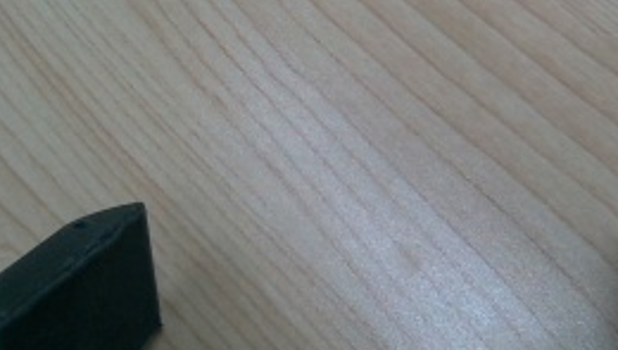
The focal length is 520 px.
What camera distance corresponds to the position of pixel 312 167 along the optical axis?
111mm

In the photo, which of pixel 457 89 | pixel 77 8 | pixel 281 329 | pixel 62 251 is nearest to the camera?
pixel 62 251

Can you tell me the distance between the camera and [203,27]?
13.3 centimetres

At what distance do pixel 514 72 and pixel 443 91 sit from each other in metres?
0.02

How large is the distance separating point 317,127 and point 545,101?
0.05 metres

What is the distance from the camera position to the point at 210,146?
116 millimetres

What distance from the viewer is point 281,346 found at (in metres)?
0.09

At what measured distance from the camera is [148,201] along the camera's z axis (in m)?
0.11

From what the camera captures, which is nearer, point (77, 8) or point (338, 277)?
point (338, 277)

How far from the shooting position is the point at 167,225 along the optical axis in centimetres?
10.8

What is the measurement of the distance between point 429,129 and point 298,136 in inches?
1.14

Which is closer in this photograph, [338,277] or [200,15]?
[338,277]

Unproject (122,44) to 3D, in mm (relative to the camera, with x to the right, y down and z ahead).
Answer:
(-45, -32, 132)

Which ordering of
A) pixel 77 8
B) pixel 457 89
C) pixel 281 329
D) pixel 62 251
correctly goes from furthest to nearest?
pixel 77 8 → pixel 457 89 → pixel 281 329 → pixel 62 251

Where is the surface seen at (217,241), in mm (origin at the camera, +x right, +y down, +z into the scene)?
(-18, 13, 105)

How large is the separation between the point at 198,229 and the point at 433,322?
50 mm

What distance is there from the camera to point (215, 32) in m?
0.13

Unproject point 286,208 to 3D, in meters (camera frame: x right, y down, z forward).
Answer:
(-0.004, 0.007, 0.107)

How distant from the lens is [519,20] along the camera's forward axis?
0.411 feet

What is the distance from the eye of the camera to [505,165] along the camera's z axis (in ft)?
0.35

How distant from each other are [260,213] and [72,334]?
0.152 ft

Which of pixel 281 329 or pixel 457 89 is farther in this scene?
pixel 457 89
